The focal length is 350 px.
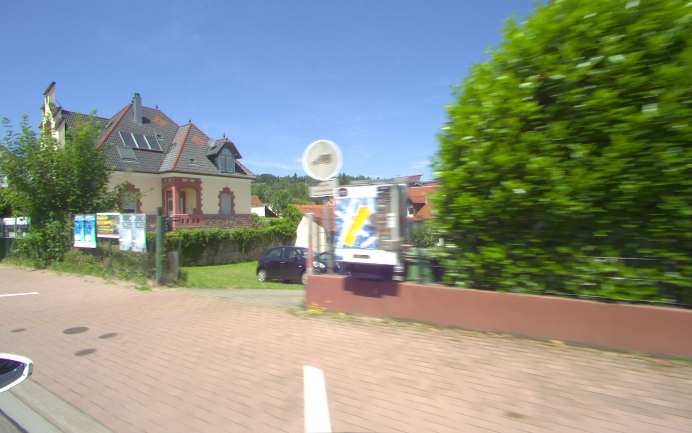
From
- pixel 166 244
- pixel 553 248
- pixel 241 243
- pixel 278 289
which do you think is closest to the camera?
pixel 553 248

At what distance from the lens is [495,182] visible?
416 centimetres

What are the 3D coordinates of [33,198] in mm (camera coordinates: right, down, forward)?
(-9925, -744, 11216)

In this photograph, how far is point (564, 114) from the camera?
3.84 meters

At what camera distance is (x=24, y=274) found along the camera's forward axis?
32.4 ft

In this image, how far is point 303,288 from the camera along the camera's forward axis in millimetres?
11771

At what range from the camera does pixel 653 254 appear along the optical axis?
3487 mm

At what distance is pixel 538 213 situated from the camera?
392 centimetres

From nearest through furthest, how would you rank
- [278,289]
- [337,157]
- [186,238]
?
[337,157] → [278,289] → [186,238]

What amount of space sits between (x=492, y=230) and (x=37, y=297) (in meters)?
8.40

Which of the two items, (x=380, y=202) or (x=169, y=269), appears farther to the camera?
(x=169, y=269)

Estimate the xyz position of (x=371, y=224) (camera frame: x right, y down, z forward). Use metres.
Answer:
(0.33, 0.02, 4.63)

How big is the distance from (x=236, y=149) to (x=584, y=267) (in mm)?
35963

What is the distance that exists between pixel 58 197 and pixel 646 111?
1362 centimetres

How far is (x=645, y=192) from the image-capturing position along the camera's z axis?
339 cm

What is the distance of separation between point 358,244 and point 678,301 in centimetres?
339

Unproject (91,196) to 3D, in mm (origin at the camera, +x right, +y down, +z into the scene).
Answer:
(-9315, -925, 12894)

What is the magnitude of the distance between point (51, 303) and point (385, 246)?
246 inches

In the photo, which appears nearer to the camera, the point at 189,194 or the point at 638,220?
the point at 638,220

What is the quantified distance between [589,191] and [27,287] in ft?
35.3

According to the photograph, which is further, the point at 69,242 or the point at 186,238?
the point at 186,238

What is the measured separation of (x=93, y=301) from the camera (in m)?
6.50

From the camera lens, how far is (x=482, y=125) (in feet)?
13.9
